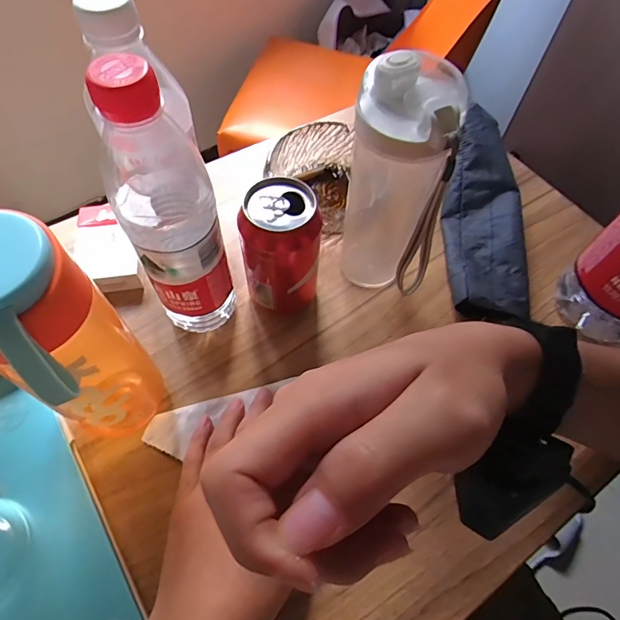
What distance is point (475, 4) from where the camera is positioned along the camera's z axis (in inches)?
33.72

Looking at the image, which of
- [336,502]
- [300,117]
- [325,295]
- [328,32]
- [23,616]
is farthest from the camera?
[328,32]

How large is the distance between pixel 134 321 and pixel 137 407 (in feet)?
0.298

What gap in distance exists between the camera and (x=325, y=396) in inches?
5.19

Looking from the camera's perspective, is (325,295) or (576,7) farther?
(576,7)

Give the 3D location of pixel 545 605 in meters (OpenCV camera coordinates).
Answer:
(0.272, 0.342, 0.490)

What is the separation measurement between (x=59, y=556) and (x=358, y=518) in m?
0.261

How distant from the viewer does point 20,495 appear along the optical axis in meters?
0.289

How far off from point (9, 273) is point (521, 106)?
1.525 m

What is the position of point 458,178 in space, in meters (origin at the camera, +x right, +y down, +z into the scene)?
(0.161, -0.142, 0.458)

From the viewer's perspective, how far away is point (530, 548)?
30.4 centimetres

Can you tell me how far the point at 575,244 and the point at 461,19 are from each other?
2.452ft

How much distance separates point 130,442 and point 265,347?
132mm

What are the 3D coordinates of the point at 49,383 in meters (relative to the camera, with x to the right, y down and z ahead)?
(-0.120, 0.034, 0.195)

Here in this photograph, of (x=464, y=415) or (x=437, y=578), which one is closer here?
(x=464, y=415)

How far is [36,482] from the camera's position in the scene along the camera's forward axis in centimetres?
29.7

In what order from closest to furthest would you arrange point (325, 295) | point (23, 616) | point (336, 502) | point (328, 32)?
point (336, 502)
point (23, 616)
point (325, 295)
point (328, 32)

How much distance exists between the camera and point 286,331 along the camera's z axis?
387mm

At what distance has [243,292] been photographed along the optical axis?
0.404 m

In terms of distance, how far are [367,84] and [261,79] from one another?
89.4 centimetres

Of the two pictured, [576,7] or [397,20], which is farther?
[397,20]

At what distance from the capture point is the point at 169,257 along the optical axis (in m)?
0.282

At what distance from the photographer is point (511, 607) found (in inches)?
19.30
